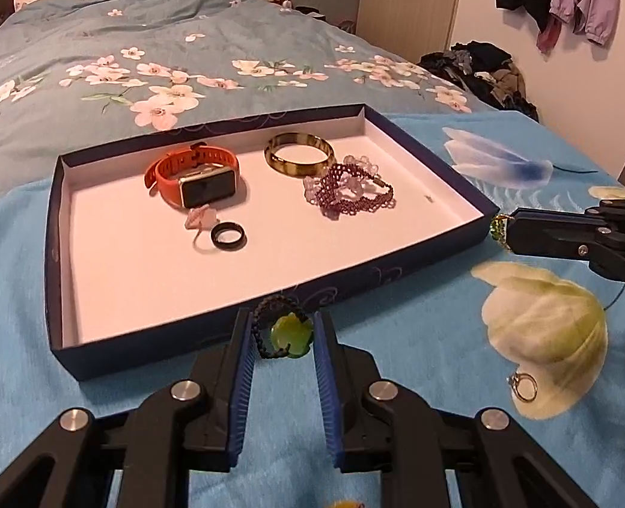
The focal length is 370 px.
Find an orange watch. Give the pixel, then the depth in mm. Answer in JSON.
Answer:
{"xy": [193, 180], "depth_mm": 243}

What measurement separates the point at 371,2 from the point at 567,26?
1.472 metres

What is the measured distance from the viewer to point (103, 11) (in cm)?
118.2

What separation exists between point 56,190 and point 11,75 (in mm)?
738

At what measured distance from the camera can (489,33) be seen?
1488 millimetres

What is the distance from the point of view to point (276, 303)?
4.87 inches

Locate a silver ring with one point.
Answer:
(524, 387)

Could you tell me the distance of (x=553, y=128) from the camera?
1377mm

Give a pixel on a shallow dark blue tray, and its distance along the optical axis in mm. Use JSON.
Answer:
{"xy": [277, 303], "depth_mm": 124}

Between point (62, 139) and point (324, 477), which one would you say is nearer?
point (324, 477)

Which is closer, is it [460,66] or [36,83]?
[36,83]

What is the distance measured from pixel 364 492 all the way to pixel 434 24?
7.446 feet

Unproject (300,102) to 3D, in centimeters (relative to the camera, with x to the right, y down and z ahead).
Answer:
(-1.8, -25.5, 58.8)

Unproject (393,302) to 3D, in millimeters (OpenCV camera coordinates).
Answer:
(50, 30, 223)

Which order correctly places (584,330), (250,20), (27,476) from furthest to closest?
1. (250,20)
2. (584,330)
3. (27,476)

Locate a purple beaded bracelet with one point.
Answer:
(356,195)

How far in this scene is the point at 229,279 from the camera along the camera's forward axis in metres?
0.219

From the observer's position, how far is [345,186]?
0.292 m

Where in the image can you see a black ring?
(228,237)

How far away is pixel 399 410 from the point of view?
7.6cm

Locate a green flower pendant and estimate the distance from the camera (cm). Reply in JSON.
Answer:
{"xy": [291, 334], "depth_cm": 12.2}

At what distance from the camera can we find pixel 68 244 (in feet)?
0.703

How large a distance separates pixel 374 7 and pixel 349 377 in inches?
106.14
